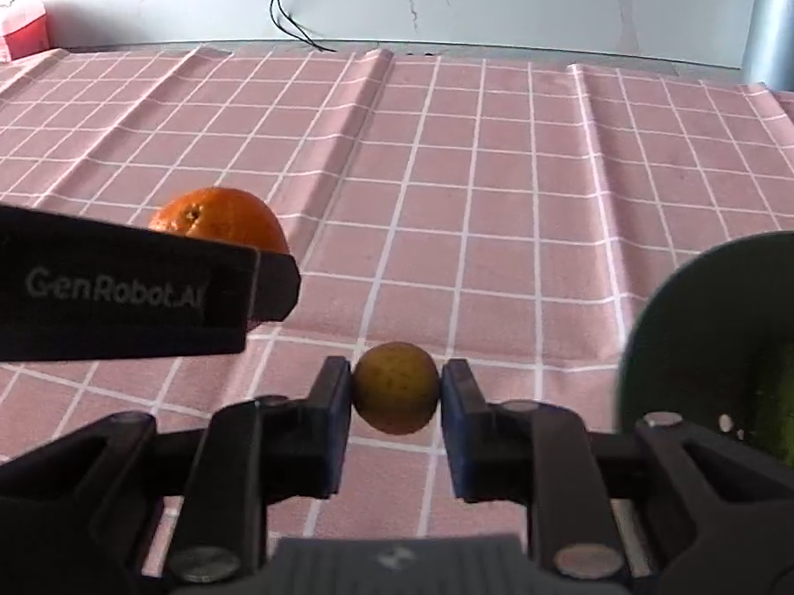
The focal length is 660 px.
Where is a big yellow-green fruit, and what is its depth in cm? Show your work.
Position in the image: (396, 377)
Edge pixels: (396, 342), (396, 435)
Size in the image = 435 - 342 = 93 px
Physical size ~ 2.1 cm
Depth = focal length * physical size / size in the image = 660 * 2.1 / 93 = 14.9 cm
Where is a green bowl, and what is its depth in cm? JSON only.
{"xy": [682, 341], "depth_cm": 20.2}
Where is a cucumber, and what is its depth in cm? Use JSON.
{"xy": [790, 404], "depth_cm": 18.6}
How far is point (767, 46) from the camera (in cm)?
139.2
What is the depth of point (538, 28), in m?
1.644
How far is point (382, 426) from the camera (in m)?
0.138
